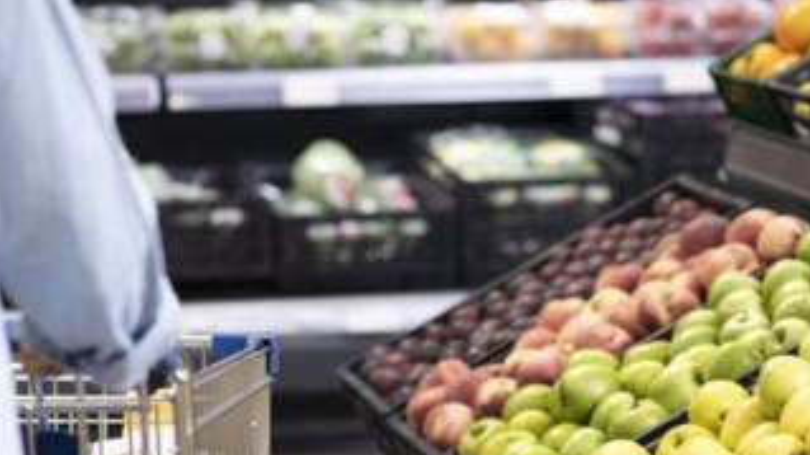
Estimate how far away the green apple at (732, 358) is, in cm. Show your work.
Edges: (711, 360), (763, 360)
True size ≈ 8.9 cm
Size in the image = 763 - 711 = 52 px
Focal length ≈ 2400 px
Distance = focal length * true size / size in the image = 2400 * 8.9 / 52 = 410.8 cm
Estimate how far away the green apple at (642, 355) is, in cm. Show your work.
Edges: (621, 358), (670, 354)
True size ≈ 8.8 cm
Size in the image = sqrt((670 - 621)^2 + (358 - 354)^2) = 49 px
Distance = focal length * true size / size in the image = 2400 * 8.8 / 49 = 431.0 cm
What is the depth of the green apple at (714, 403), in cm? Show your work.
Edges: (734, 382), (696, 424)
True size ≈ 9.3 cm
Size in the image = sqrt((734 - 696)^2 + (424 - 382)^2) = 57 px
Distance = focal length * true size / size in the image = 2400 * 9.3 / 57 = 391.6 cm
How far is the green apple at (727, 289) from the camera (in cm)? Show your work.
Edges: (705, 304), (759, 281)
True size ≈ 10.9 cm
Size in the image = sqrt((759 - 705)^2 + (304 - 281)^2) = 59 px
Distance = focal length * true size / size in the image = 2400 * 10.9 / 59 = 443.4 cm
